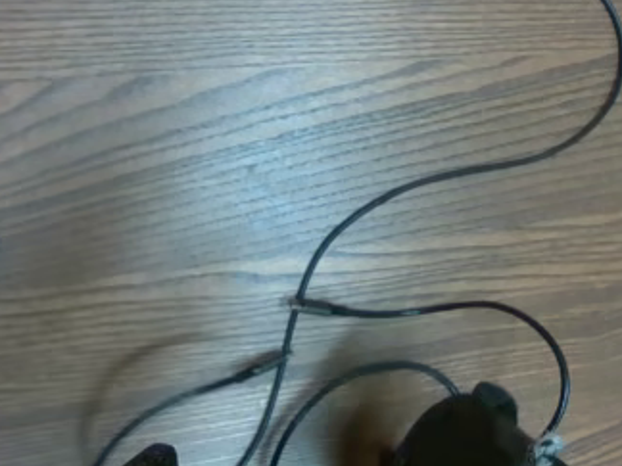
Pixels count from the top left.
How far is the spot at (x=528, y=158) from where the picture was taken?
442mm
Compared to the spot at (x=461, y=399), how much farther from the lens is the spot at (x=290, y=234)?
154mm
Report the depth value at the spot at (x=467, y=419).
248mm
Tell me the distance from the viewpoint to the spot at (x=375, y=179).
422mm
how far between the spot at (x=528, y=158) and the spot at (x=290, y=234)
181mm
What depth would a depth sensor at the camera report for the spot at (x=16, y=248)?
381mm
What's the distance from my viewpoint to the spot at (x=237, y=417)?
408mm
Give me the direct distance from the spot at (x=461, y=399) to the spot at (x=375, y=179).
197mm
